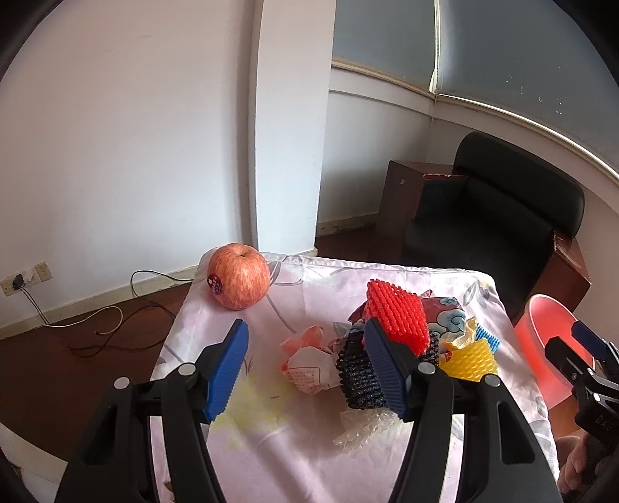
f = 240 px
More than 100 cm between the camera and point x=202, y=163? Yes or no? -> No
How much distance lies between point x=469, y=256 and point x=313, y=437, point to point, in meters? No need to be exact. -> ~0.80 m
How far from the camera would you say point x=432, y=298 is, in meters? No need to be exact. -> ~0.28 m
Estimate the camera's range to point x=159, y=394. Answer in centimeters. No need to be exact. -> ~6 cm
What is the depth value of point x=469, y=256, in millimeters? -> ~709 mm
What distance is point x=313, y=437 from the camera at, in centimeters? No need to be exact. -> ~18 cm
